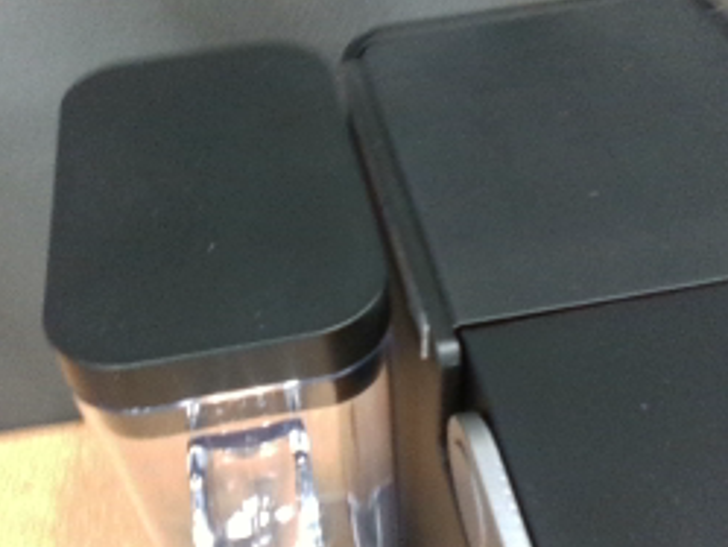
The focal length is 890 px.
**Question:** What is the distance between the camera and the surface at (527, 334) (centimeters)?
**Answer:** 18.6

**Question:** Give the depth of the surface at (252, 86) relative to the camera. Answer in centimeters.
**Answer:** 25.4

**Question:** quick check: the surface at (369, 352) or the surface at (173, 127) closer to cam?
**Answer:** surface at (369, 352)

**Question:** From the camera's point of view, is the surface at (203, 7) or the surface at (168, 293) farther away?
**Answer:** surface at (203, 7)

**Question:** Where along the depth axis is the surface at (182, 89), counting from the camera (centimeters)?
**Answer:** 25.5

